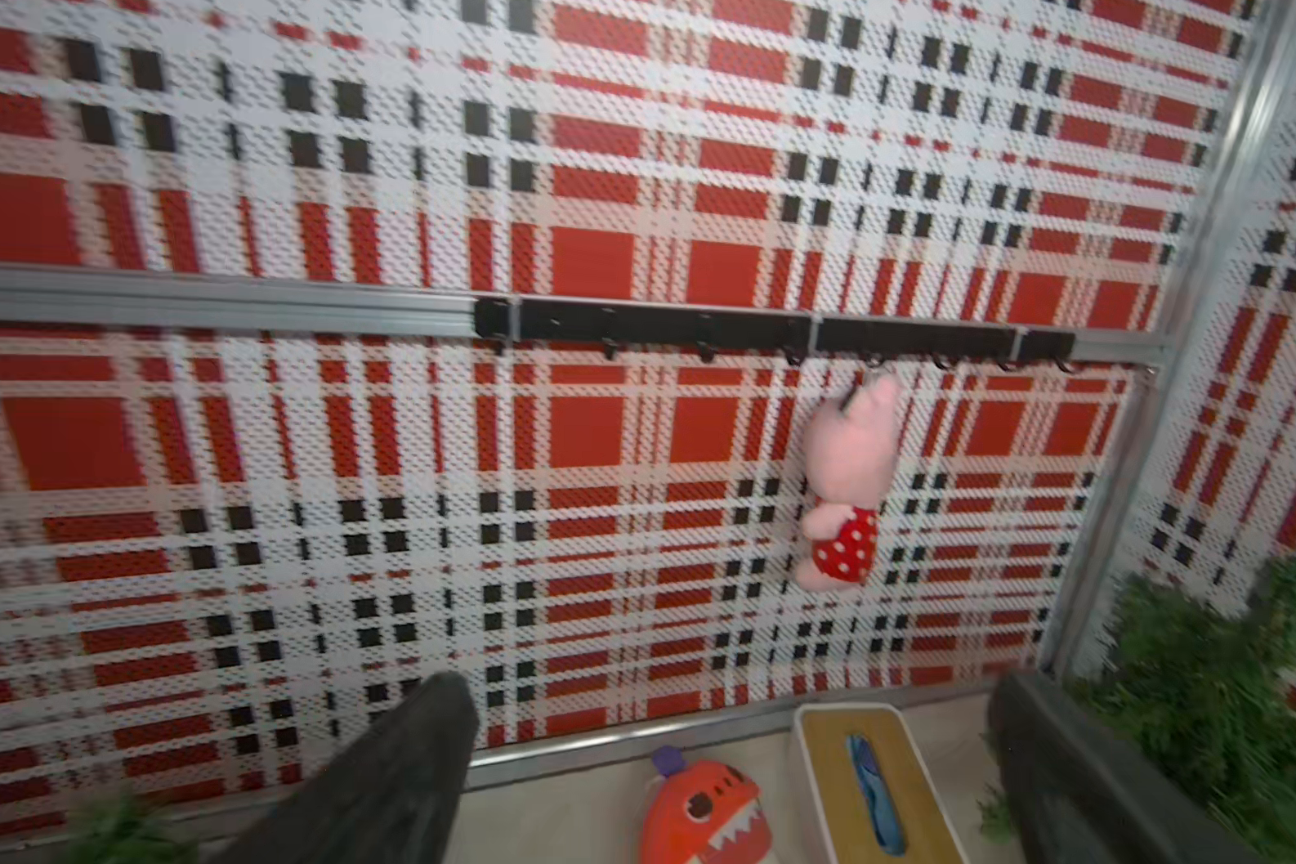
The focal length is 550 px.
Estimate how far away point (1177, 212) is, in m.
0.63
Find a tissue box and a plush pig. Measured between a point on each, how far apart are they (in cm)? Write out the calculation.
Tissue box: at (926, 827), depth ~ 50.4 cm
Plush pig: at (855, 428), depth ~ 49.3 cm
Difference across the image ~ 34.9 cm
Depth difference = 50.4 - 49.3 = 1.1 cm
Distance = sqrt(difference across the image**2 + depth difference**2) = sqrt(34.9**2 + 1.1**2) = 34.9 cm
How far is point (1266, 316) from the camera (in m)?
0.59
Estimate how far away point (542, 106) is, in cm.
41.3
